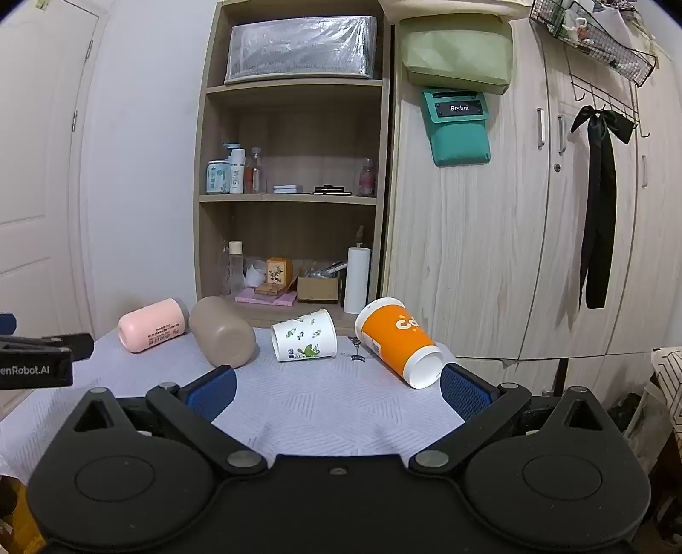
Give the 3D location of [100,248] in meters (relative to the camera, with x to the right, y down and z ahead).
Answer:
(-1.105, -0.225, 1.178)

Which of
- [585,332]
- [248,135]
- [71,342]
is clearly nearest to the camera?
[71,342]

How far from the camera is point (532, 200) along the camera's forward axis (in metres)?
0.617

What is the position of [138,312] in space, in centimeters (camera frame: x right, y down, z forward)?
(-29.7, 2.5, 41.1)

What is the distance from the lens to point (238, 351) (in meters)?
0.396

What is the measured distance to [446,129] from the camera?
568 mm

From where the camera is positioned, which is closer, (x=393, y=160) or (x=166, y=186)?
(x=393, y=160)

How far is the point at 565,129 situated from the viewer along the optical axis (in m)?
0.548

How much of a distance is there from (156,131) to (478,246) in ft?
4.146

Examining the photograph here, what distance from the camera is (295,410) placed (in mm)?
339

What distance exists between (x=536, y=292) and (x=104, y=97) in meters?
1.856

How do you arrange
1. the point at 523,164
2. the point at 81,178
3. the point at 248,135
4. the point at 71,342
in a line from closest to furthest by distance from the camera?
the point at 71,342
the point at 523,164
the point at 248,135
the point at 81,178

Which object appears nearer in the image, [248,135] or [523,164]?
[523,164]

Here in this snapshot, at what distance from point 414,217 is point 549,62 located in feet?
1.919

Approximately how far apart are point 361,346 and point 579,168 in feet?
2.289

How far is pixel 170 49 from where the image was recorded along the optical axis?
90.9 centimetres

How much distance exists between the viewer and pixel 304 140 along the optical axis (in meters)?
0.937

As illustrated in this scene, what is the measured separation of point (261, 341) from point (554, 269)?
70.0 centimetres

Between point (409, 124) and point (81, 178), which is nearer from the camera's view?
point (409, 124)

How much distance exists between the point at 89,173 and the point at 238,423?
148.3cm

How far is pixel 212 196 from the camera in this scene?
2.445 feet

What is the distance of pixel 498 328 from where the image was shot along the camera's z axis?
71.5 centimetres

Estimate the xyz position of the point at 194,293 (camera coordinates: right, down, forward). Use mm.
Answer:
(-584, -10, 1218)
